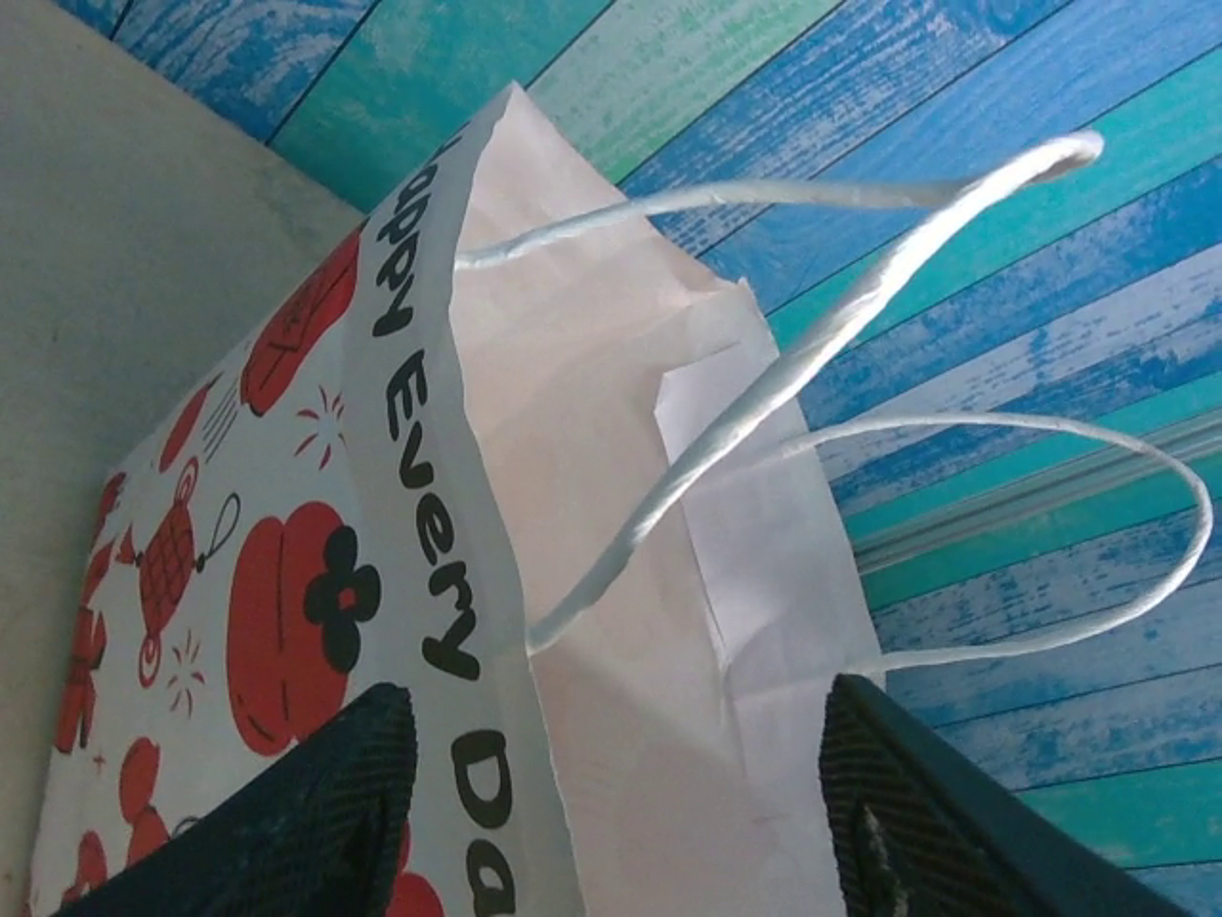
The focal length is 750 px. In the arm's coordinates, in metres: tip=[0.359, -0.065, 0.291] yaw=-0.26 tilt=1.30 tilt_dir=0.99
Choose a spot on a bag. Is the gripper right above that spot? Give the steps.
Bag: at (379, 497)
Spot straight below the gripper: (522, 749)
Gap right in the image ≈ -0.015 m
Gap up in the image ≈ 0.052 m
Image right, in the arm's axes = (cos(yaw), sin(yaw)) = (cos(-0.26), sin(-0.26)) = (0.966, -0.257)
Image up, in the arm's axes = (-sin(yaw), cos(yaw)) = (0.257, 0.966)
Move = gap right × image right + gap up × image up = -0.015 × (0.966, -0.257) + 0.052 × (0.257, 0.966) = (-0.001, 0.054) m
Target = tip + move = (0.359, -0.065) + (-0.001, 0.054) = (0.358, -0.011) m
Distance to move = √((-0.001)² + 0.054²) = 0.054 m
Lined up (within 0.02 m)? 0.054 ≥ 0.02, so no
